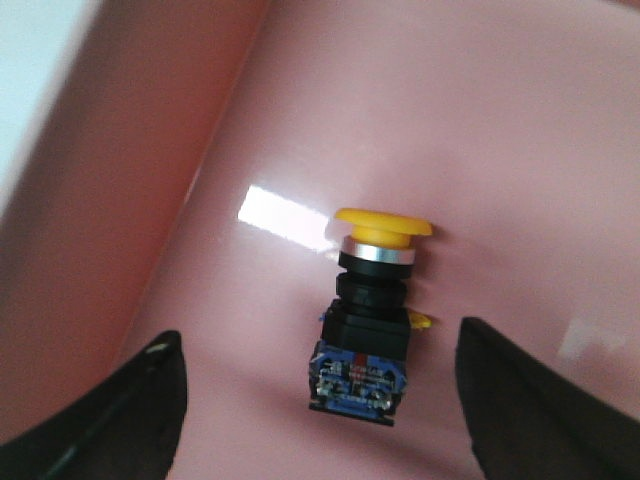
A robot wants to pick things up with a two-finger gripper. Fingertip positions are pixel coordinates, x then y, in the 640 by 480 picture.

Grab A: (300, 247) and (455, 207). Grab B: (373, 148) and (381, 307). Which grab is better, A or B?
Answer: A

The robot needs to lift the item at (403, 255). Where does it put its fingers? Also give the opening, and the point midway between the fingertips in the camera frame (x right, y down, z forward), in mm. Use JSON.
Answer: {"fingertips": [[302, 294], [433, 317]], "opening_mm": 53, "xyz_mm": [18, 31, 197]}

